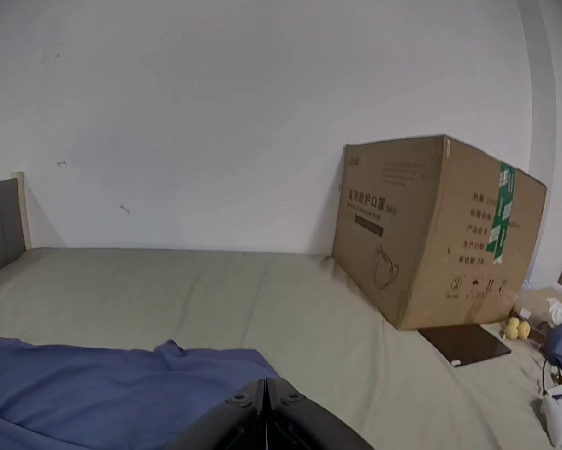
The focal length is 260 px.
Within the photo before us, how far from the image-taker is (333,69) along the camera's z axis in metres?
1.00

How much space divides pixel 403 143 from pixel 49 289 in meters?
1.13

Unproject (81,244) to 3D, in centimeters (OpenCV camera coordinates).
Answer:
(-92.1, 5.6, 98.6)

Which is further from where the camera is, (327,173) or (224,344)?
(327,173)

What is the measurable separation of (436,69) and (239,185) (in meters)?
1.15

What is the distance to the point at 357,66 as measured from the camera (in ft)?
3.31

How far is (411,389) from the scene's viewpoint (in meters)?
0.39

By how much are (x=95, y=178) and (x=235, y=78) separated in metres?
0.72

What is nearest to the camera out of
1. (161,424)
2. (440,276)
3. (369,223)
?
(161,424)

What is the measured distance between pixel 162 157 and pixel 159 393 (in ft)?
2.95

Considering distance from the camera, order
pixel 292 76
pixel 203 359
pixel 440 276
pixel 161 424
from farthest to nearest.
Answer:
pixel 292 76, pixel 440 276, pixel 203 359, pixel 161 424

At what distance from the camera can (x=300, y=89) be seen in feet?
3.30

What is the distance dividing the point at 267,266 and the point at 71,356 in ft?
2.28

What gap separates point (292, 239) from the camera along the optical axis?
1147mm

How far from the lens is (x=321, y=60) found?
98.6 cm

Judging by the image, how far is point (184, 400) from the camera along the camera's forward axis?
32.2cm

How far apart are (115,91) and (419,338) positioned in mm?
1382

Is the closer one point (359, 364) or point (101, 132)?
point (359, 364)

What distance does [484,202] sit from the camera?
1.796 feet

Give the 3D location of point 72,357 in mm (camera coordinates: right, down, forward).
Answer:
(-405, 239, 351)

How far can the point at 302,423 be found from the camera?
63mm

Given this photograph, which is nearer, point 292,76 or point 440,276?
point 440,276

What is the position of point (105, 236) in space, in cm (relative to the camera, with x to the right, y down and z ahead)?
(-77.9, 2.3, 100.3)
